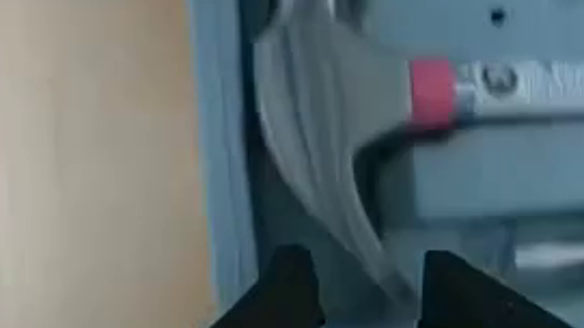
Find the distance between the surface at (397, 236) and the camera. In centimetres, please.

Roughly 12.5 cm.

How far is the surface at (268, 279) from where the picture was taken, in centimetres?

9.1 cm from the camera.

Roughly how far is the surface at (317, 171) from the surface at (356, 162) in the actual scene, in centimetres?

About 0.8 cm.

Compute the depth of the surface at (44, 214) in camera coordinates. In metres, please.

Maybe 0.139 m.

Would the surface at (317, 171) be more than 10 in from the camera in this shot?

no

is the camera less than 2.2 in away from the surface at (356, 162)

no

